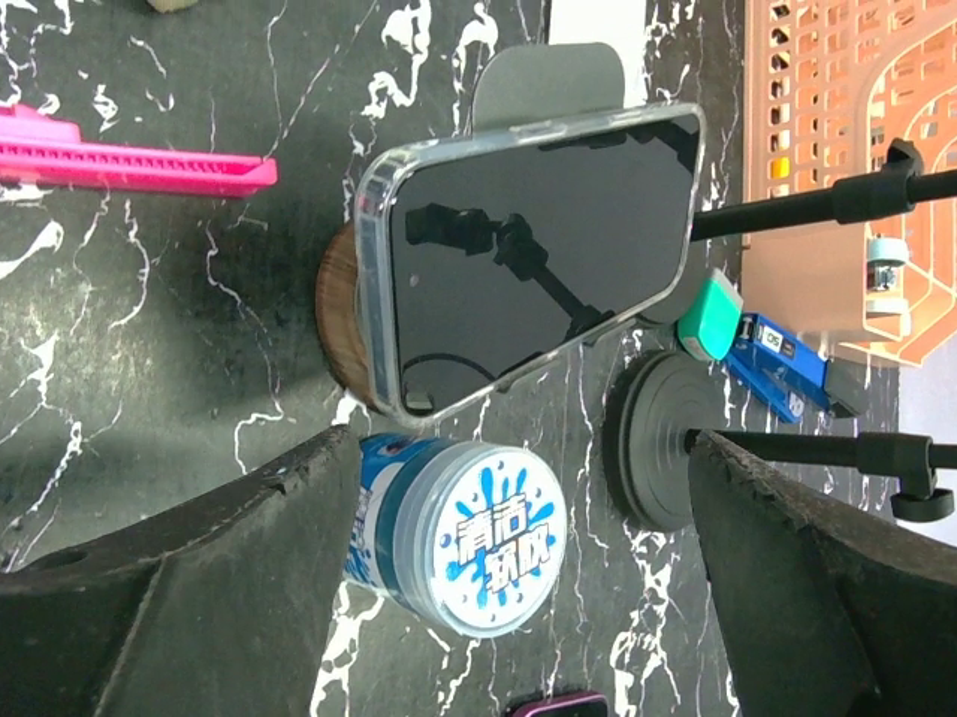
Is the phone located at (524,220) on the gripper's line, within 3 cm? Yes
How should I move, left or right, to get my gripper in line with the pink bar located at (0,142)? Left
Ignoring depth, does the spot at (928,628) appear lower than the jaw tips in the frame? Yes
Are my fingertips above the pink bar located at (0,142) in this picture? No
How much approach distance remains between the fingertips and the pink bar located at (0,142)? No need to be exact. 6 cm
